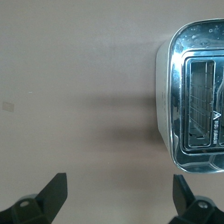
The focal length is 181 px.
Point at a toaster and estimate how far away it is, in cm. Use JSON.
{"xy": [216, 39], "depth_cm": 26.2}
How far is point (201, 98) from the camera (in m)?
0.327
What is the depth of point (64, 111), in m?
0.474
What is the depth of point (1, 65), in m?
0.445
